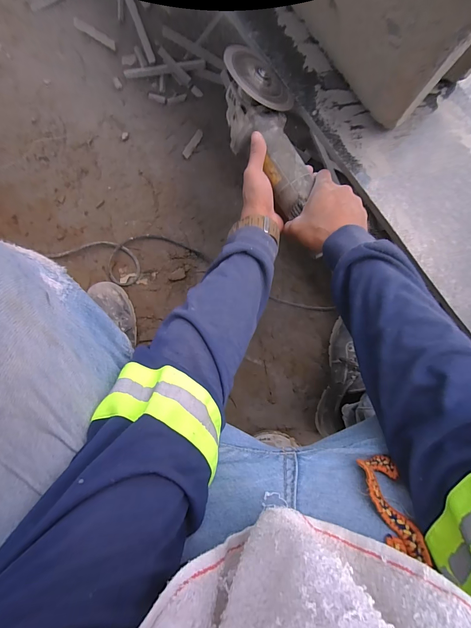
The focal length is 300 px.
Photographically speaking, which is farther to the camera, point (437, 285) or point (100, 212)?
point (100, 212)

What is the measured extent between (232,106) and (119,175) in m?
0.365

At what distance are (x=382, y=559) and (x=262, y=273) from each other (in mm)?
275

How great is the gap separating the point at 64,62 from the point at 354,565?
994 mm

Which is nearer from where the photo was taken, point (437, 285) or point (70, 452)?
point (70, 452)

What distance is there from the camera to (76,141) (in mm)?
671

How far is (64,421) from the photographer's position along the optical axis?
0.213 meters

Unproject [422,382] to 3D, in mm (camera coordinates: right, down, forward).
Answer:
(156, 57, 249)

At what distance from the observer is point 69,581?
148 millimetres

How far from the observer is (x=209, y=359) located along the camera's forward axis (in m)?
0.294

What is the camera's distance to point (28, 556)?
0.527 feet

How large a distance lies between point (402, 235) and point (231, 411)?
467 mm

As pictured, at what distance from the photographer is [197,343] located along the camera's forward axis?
0.293 metres

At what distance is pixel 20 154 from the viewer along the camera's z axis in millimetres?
673

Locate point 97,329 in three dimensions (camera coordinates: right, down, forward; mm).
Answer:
(-127, 14, 274)

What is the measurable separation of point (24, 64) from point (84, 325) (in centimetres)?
78.8

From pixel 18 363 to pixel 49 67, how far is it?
81.3cm

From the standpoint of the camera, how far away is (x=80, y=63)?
671mm

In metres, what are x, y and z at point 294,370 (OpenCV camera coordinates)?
(0.132, 0.125, 0.665)

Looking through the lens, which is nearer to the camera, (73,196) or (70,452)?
(70,452)

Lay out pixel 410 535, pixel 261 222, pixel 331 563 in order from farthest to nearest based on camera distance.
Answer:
pixel 261 222 → pixel 410 535 → pixel 331 563

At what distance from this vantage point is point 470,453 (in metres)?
0.216

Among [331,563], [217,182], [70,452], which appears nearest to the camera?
[331,563]
